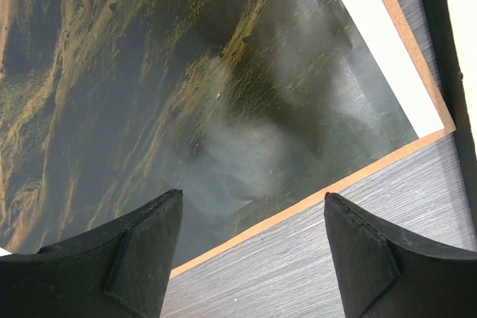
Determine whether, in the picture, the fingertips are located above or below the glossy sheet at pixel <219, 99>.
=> In the picture, the fingertips are below the glossy sheet at pixel <219, 99>.
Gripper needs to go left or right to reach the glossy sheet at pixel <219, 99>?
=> Confirmed: left.
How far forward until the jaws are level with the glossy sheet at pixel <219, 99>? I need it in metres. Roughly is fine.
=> About 0.03 m along the axis.
